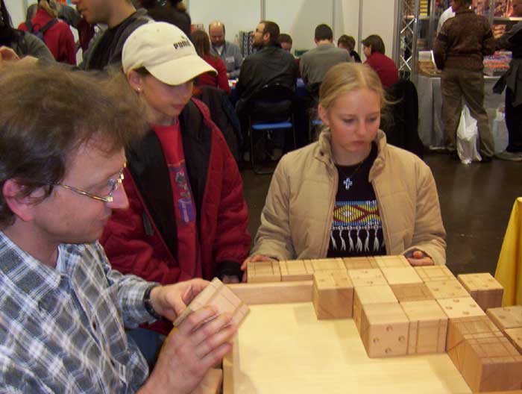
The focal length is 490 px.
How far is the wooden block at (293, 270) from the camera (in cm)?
128.4
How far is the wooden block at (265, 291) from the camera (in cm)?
124.2
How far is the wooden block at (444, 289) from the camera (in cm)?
114.5
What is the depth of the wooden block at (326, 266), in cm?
129.6
